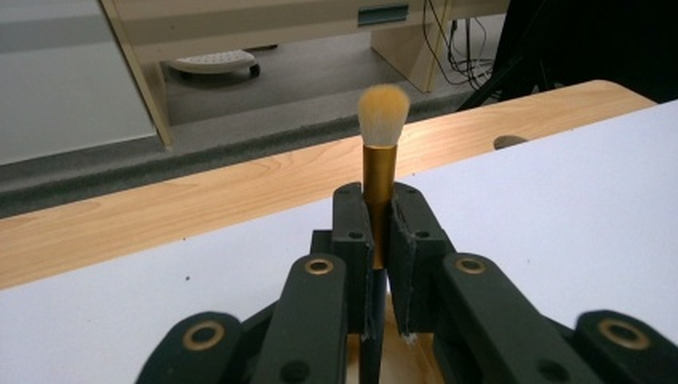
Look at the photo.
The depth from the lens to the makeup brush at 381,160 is 10 cm.
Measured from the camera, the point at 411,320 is 8 cm away.
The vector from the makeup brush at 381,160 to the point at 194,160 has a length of 129 cm.
